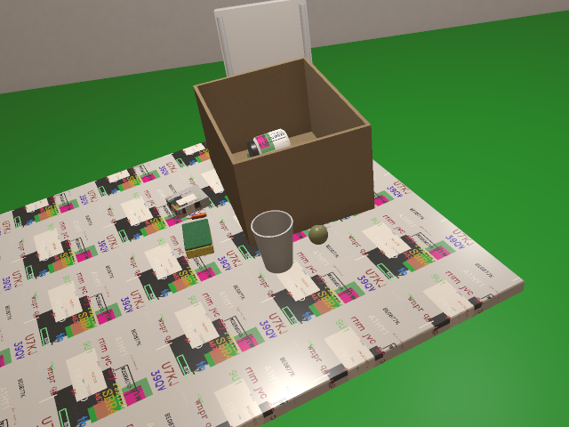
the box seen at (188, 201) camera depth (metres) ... 1.5
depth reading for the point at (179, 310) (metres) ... 1.2
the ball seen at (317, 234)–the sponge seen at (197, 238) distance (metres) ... 0.3
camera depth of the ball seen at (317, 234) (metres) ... 1.3
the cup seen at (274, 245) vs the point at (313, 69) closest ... cup seen at (274, 245)
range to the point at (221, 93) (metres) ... 1.6
